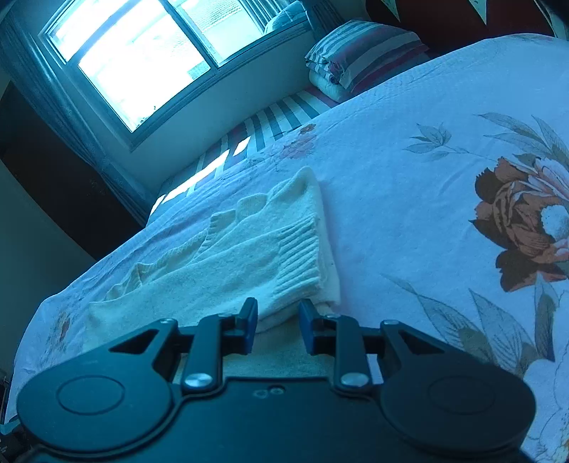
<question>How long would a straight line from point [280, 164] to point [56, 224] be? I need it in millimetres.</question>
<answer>2795mm.</answer>
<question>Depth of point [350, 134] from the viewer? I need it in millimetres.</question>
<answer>300mm.</answer>
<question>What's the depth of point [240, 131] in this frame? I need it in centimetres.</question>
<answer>163.7cm.</answer>
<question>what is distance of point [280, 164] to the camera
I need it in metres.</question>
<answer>0.344m.</answer>
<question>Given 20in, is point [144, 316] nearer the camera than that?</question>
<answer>Yep.</answer>
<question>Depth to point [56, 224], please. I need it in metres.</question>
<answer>1.985m.</answer>
